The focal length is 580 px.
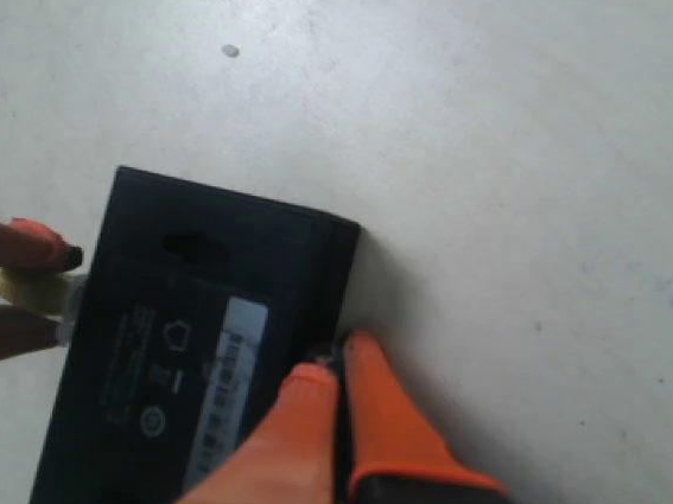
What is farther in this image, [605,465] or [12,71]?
[12,71]

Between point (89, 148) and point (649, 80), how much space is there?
0.513ft

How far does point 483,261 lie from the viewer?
12.0 cm

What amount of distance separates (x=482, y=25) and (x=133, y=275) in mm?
91

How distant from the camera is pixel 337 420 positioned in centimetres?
9.7

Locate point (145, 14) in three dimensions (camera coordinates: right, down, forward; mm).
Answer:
(-59, -73, 180)

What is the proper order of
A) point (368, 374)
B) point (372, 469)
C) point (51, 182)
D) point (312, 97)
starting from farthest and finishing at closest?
point (51, 182) → point (312, 97) → point (368, 374) → point (372, 469)

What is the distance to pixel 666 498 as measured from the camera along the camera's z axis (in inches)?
3.94

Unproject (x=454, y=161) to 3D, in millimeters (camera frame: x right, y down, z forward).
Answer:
(25, -19, 125)

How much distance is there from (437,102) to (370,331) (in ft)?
0.174

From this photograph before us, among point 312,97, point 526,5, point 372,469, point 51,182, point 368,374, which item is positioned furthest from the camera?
point 51,182

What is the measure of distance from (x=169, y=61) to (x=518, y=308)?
0.403ft

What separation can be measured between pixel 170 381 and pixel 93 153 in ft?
0.323

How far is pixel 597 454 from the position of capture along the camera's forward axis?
0.106 metres

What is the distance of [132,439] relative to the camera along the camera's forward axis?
11.9cm

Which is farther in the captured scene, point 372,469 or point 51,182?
point 51,182

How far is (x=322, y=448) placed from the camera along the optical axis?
79 millimetres

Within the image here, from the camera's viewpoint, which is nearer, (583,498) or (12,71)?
(583,498)

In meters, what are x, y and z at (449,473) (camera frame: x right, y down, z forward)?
(0.014, 0.027, 0.074)

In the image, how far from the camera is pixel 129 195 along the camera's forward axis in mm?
126

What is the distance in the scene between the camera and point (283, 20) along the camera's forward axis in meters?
0.153

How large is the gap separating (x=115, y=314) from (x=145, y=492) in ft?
0.115

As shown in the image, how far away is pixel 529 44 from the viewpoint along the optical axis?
120 mm
